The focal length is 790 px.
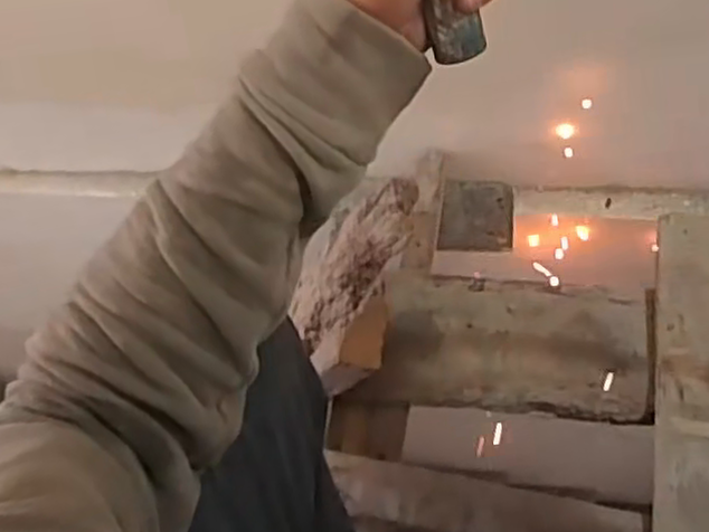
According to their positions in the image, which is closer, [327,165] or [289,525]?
[327,165]

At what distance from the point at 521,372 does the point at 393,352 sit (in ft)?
0.426

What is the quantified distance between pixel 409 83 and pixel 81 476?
0.224m

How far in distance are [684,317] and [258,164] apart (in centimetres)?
55.1

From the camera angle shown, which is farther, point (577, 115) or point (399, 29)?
point (577, 115)

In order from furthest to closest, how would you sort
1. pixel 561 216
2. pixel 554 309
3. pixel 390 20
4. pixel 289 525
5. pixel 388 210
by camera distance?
pixel 561 216 → pixel 554 309 → pixel 388 210 → pixel 289 525 → pixel 390 20

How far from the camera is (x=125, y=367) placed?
14.22 inches

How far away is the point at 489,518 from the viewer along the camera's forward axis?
72.5 cm

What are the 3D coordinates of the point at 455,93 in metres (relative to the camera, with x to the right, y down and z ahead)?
(0.119, -0.201, 0.890)

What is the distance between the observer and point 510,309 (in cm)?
79.7

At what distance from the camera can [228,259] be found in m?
0.370

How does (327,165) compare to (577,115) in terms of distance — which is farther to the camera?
(577,115)

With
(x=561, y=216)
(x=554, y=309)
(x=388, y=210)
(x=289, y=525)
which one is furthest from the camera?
(x=561, y=216)

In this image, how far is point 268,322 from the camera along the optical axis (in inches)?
15.95

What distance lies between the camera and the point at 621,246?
3.107 feet

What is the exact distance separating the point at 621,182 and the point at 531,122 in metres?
0.134

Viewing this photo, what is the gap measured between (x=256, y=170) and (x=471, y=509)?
1.564 ft

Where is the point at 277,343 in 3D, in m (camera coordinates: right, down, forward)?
(-0.042, 0.043, 0.466)

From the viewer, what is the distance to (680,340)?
74.3 centimetres

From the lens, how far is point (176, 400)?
37.4cm

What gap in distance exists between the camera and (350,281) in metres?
0.750

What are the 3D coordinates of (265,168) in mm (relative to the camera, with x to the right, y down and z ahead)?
(-39, -46, 363)

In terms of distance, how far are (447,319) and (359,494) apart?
18.7 centimetres
